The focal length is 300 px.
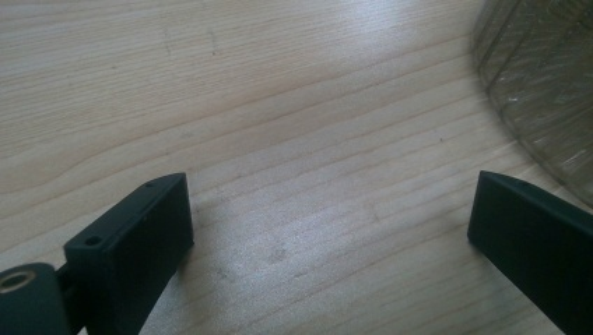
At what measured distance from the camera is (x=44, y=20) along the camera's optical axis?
147 millimetres

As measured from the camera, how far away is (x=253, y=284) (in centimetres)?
9.3

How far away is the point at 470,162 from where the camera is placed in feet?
0.362

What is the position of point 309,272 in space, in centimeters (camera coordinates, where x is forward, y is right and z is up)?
(9.4, 0.4, -3.3)

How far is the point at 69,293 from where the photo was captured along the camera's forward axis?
5.2 cm

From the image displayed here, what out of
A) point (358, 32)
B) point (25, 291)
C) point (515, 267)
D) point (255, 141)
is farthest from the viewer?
point (358, 32)

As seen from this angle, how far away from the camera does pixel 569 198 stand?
10.5 centimetres

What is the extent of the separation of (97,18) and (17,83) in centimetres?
4.7

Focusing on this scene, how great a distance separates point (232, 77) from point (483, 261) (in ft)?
0.378

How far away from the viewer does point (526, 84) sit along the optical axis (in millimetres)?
106

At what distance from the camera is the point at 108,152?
0.113 metres

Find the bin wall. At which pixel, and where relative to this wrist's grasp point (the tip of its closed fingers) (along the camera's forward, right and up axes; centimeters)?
[537, 84], offset (-1.1, 7.2, 3.6)

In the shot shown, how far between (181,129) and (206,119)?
0.010m

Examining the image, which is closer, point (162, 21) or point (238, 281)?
point (238, 281)

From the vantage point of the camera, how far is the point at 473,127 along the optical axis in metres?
0.117

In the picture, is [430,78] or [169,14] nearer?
[430,78]

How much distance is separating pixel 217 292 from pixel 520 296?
9.1cm

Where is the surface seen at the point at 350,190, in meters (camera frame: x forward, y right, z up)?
(0.106, 0.019, -0.008)
